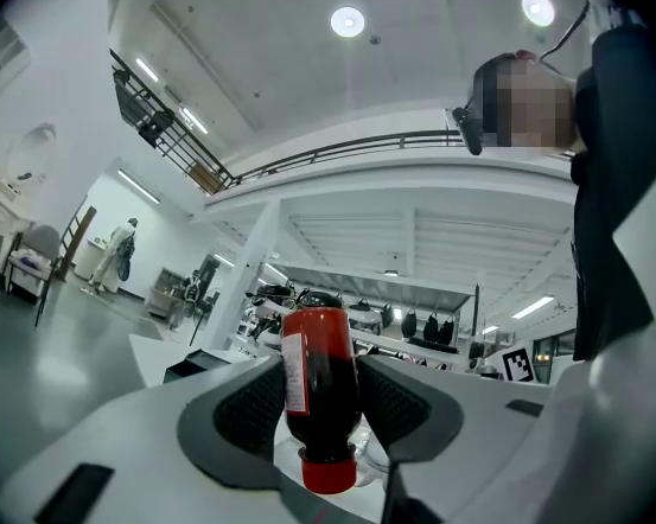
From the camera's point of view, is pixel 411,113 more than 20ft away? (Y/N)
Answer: N
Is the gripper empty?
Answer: No, it is holding a bottle.
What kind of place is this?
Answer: It is a large white indoor workspace with shelves and an upper level with railings.
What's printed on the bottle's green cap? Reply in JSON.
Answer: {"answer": null, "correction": "The bottle's cap is red, not green, and no print can be made out on it."}
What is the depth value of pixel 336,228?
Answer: roughly 9.0ft
